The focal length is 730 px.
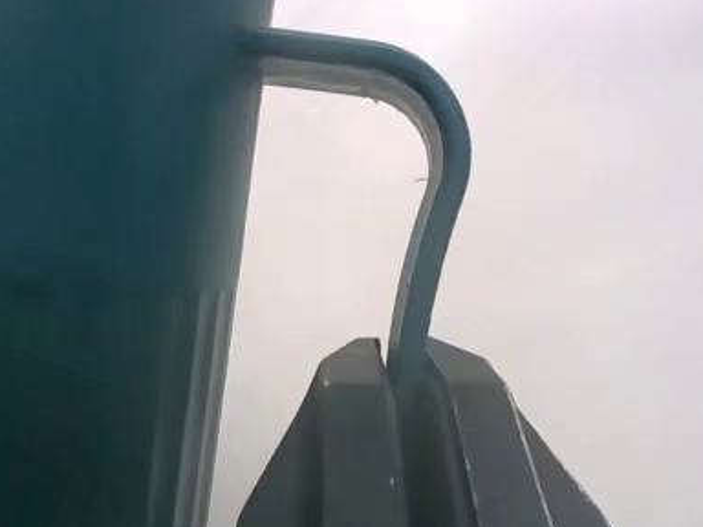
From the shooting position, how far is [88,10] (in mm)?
69

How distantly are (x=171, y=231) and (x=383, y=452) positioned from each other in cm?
3.2

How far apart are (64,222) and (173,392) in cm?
2.3

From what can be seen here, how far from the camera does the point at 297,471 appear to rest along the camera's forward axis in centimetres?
7.1

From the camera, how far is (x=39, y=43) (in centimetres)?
6.6

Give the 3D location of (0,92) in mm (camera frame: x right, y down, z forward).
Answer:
(-31, -15, 64)

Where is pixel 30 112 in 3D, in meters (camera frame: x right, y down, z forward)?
(-0.029, -0.014, 0.066)

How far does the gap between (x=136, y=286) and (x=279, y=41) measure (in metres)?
0.04

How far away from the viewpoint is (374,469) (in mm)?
65

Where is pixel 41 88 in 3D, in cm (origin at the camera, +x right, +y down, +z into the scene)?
(-2.8, -1.6, 6.6)

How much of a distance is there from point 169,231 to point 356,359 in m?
0.03

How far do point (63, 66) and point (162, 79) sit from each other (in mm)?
10

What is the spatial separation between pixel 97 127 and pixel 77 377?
0.02 m

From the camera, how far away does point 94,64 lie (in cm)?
6.9

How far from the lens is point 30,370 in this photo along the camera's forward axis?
0.218 feet

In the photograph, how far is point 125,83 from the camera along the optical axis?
7.1 centimetres

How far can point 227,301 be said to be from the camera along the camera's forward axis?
0.09m

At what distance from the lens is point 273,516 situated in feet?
0.21
